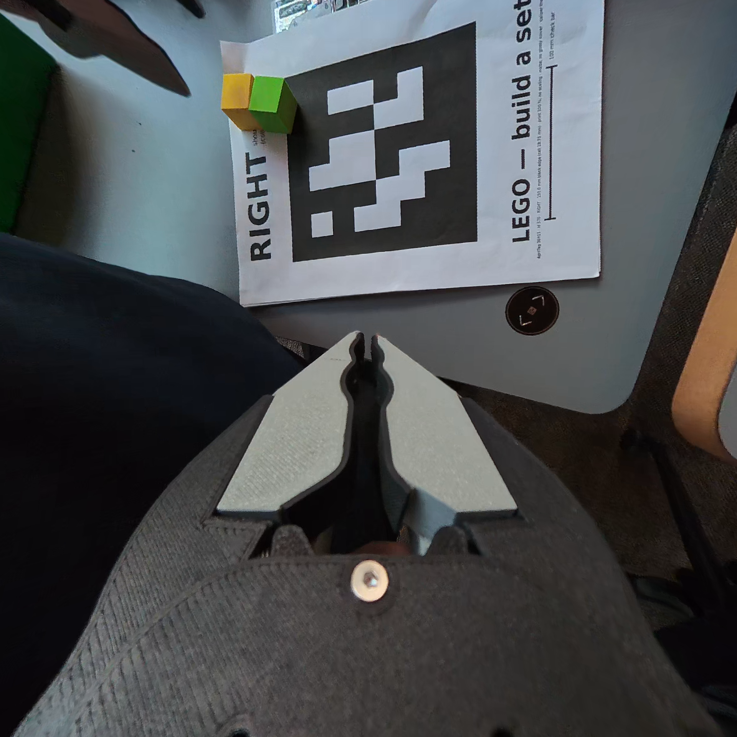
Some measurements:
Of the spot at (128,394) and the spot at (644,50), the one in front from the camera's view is the spot at (128,394).
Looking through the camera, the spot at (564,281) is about 217 mm away.
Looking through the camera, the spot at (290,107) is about 247 mm away.
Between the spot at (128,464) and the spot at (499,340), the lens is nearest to the spot at (128,464).
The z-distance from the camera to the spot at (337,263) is 257 mm.
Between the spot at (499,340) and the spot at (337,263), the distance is 142 mm.
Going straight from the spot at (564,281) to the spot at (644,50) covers 147 mm.
